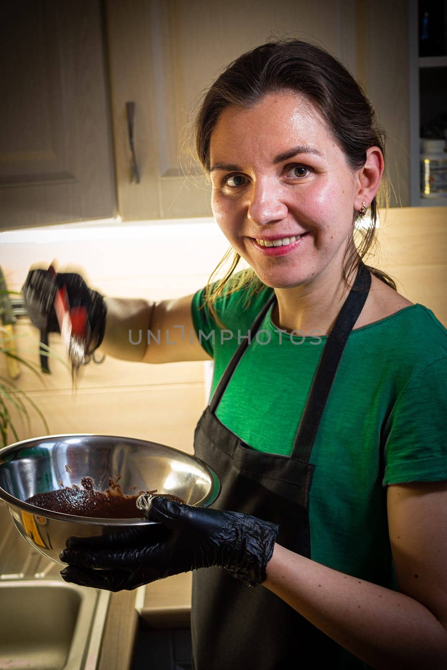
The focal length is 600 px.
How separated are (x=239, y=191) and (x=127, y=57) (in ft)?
1.99

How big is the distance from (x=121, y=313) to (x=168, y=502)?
0.59m

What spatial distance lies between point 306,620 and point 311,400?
33 centimetres

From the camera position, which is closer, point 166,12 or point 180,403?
point 166,12

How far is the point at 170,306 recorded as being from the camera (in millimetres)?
1235

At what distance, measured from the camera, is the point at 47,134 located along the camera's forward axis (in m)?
1.30

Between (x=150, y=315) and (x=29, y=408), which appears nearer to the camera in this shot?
(x=150, y=315)

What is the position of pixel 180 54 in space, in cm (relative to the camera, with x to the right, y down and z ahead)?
(-9, -61, 132)

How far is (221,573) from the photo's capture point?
0.98m

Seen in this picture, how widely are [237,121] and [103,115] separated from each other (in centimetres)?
55

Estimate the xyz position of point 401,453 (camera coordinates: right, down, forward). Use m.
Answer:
(0.22, 0.15, 0.76)

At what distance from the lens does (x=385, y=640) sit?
0.73m

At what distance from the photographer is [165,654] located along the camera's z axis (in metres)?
1.41

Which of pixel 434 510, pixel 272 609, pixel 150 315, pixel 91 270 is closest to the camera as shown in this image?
pixel 434 510

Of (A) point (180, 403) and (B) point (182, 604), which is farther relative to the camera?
(A) point (180, 403)

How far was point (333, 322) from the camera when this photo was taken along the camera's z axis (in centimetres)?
94

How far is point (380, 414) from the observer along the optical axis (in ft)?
2.63

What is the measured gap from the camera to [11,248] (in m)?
1.75

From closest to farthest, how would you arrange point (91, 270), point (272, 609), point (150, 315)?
point (272, 609) → point (150, 315) → point (91, 270)

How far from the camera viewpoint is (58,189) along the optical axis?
51.8 inches

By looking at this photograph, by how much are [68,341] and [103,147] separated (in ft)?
1.46

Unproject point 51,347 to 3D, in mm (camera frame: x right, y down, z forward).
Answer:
(-504, 37, 1769)

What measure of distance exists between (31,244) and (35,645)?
1.04 m
